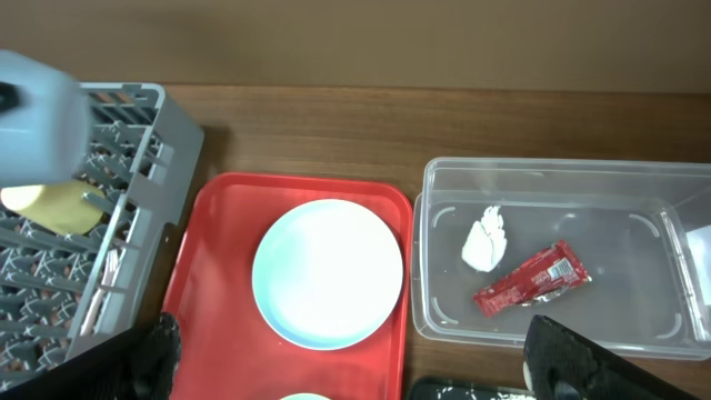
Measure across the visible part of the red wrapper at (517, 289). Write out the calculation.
Actual span ≈ 12.9 cm
Edge pixels: (482, 309), (576, 259)
Span in pixels = √((576 − 482)² + (309 − 259)²) = 106 px
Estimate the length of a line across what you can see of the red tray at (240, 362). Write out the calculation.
Actual span ≈ 30.2 cm
Edge pixels: (169, 286), (408, 286)
Span in pixels = 408 − 169 = 239 px
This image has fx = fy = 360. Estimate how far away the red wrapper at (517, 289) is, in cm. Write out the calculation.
Distance = focal length × actual span ÷ span in pixels = 360 × 12.9 ÷ 106 = 43.8 cm
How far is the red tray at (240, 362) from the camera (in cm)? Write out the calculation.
Distance = focal length × actual span ÷ span in pixels = 360 × 30.2 ÷ 239 = 45.5 cm
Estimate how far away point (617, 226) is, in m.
0.444
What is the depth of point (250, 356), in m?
0.427
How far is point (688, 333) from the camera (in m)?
0.390
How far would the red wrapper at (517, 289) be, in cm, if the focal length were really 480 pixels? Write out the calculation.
Distance = focal length × actual span ÷ span in pixels = 480 × 12.9 ÷ 106 = 58.4 cm
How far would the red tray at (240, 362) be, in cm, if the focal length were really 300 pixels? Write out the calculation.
Distance = focal length × actual span ÷ span in pixels = 300 × 30.2 ÷ 239 = 37.9 cm
